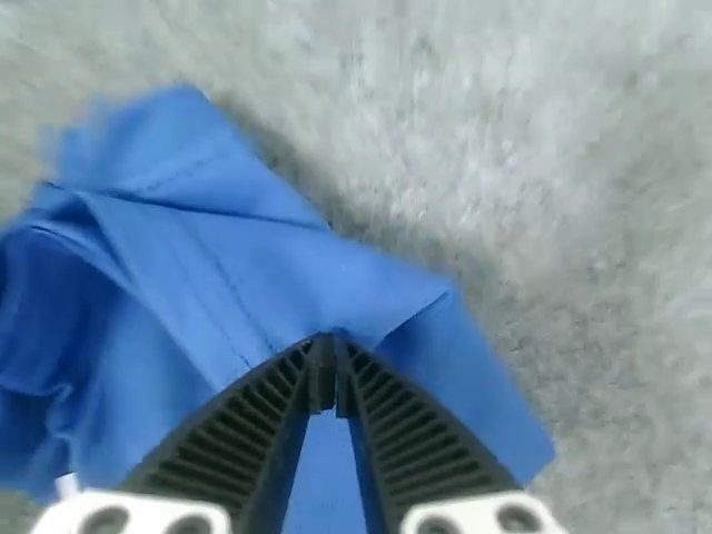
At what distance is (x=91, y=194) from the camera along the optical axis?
13.2 cm

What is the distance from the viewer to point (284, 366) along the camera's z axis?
117 mm

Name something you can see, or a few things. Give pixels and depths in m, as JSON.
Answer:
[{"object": "blue shirt", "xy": [168, 278], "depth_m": 0.132}]

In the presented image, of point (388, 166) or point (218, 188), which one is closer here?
point (218, 188)

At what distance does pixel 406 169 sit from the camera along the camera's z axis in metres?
0.158

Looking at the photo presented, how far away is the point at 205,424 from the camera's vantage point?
0.093m

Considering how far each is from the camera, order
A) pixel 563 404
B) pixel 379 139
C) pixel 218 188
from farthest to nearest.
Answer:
pixel 563 404 > pixel 379 139 > pixel 218 188

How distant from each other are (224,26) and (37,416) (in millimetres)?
124

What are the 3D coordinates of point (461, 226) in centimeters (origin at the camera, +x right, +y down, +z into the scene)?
(3.1, -1.3, 16.2)

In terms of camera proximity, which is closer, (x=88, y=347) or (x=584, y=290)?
(x=88, y=347)

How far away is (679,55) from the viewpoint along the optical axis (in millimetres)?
155

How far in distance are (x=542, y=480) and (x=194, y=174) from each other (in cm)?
15.7

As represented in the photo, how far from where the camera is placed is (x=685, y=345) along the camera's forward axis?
0.174 m

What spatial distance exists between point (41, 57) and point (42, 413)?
0.103 m

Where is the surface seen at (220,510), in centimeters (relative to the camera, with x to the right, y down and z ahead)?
(-2.1, 3.5, 7.3)

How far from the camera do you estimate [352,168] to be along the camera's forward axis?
0.514 ft

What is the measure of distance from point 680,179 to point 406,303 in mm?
103

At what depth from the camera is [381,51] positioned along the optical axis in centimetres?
15.1
